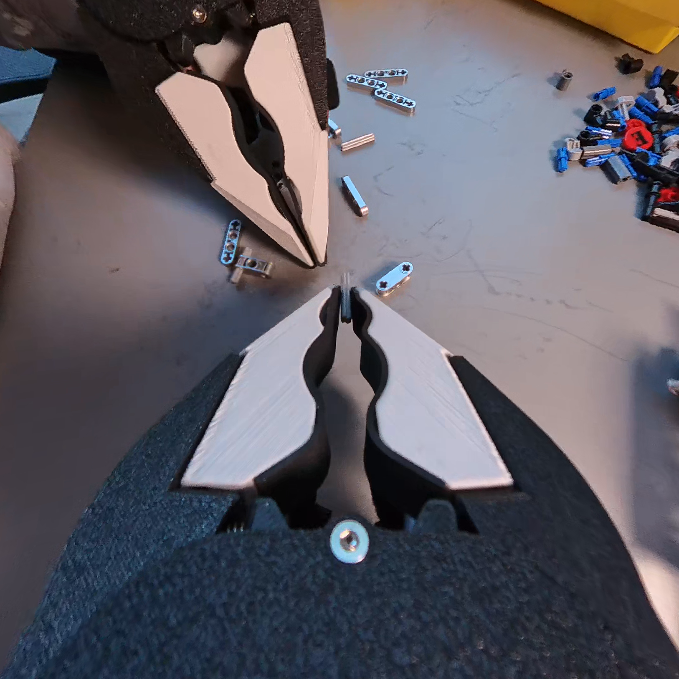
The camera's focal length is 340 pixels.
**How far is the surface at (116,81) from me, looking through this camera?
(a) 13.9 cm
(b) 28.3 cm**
(a)

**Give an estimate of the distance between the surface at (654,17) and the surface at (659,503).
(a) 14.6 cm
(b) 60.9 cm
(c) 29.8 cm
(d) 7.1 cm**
(c)

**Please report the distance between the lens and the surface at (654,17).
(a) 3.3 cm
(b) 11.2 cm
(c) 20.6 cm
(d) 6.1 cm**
(c)

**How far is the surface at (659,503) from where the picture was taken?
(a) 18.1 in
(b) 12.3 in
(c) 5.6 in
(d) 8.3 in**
(c)

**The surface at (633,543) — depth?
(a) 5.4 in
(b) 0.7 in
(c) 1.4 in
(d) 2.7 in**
(a)

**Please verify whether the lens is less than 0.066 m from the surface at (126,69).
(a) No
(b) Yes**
(a)

